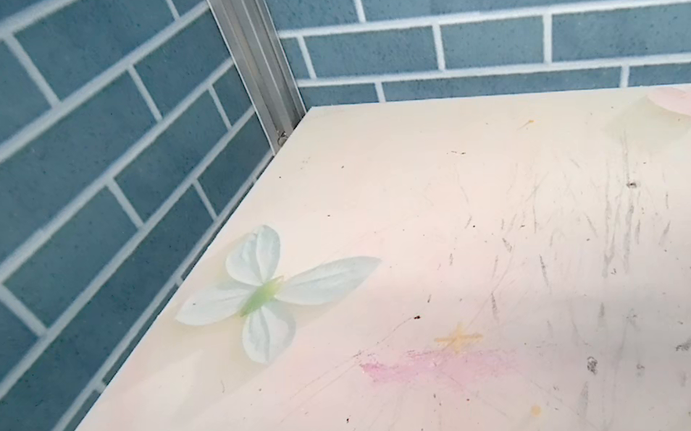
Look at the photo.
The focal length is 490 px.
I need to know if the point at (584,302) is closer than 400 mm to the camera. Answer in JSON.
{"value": true}

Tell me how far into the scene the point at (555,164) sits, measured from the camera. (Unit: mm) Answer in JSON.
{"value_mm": 319}

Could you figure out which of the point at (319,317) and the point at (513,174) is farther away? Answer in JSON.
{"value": "point at (513,174)"}

